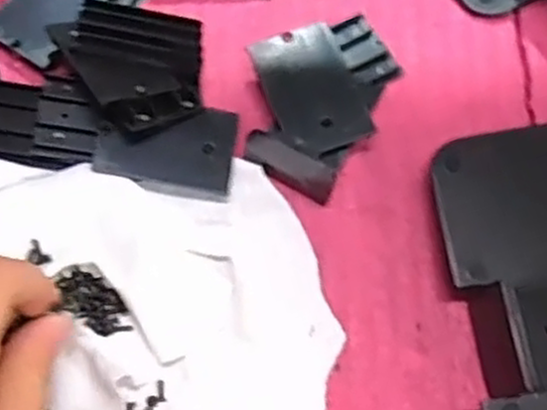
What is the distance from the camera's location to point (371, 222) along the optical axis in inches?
12.74

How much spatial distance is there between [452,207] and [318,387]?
3.37 inches

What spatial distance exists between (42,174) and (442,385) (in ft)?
0.58

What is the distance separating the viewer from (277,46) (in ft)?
1.06

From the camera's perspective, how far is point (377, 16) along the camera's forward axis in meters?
0.35

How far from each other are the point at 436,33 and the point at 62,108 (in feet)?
0.55

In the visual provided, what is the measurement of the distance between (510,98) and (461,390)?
0.13 meters

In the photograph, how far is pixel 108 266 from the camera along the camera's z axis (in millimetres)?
294

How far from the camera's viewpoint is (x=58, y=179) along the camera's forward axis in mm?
303

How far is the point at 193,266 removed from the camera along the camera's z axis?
11.89 inches

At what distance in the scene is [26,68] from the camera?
328 millimetres

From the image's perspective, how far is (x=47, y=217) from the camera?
0.30 meters

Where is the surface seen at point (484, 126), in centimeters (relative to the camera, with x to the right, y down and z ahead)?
(8.8, -3.4, 34.1)

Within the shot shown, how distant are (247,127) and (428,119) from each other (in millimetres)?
78

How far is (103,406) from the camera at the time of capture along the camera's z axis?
28.5 cm

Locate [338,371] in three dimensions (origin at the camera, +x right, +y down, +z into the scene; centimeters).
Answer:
(2.3, 6.4, 30.1)

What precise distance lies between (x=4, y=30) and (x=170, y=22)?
72 millimetres

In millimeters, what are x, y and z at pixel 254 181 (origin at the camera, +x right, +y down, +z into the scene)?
(-9, -10, 318)
